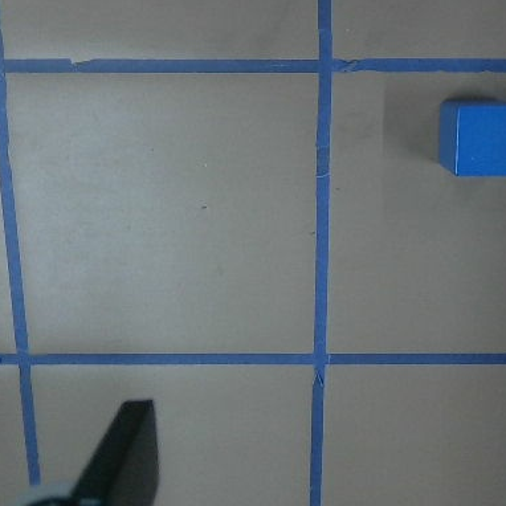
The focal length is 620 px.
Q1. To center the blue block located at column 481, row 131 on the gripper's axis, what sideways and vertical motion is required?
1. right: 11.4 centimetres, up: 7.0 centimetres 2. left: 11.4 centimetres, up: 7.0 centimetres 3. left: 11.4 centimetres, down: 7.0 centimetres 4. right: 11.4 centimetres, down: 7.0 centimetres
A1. 1.

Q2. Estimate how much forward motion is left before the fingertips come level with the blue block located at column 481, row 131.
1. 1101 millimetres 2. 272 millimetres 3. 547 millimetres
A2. 2.

